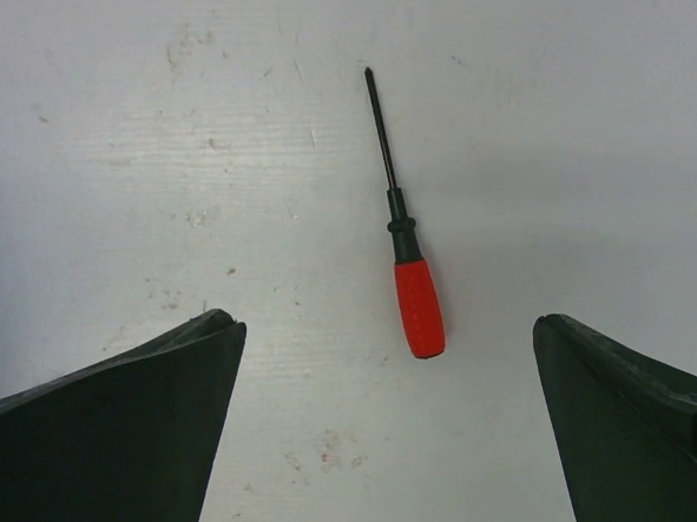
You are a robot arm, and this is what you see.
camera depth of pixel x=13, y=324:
32.1 cm.
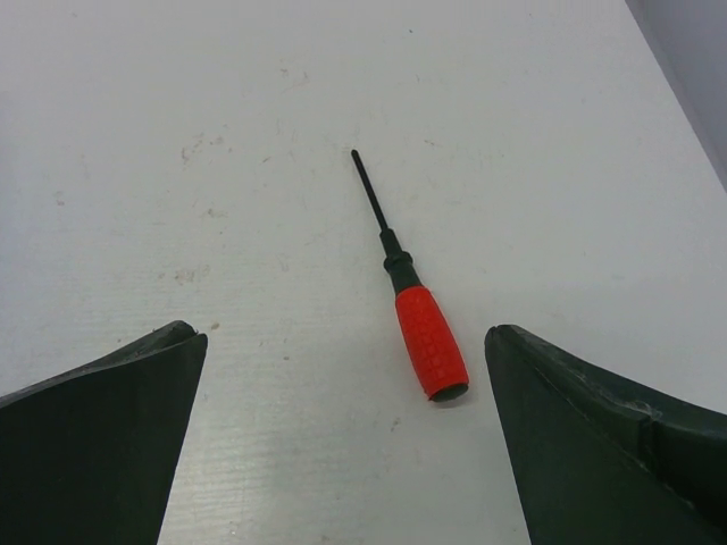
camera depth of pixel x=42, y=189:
29.9 cm.
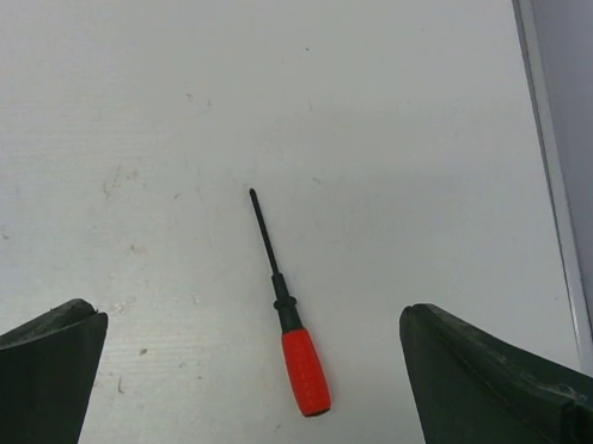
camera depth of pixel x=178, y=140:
39.6 cm.
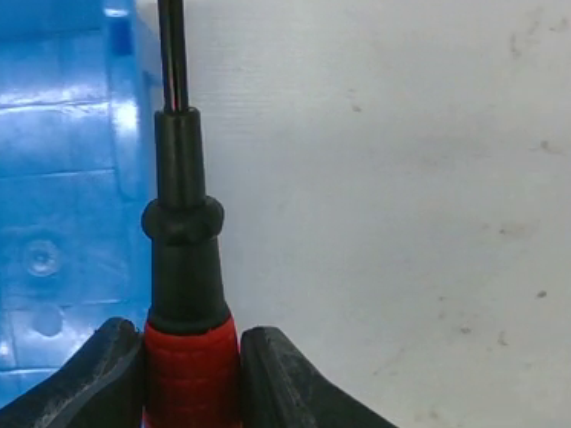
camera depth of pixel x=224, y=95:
32.8 cm.
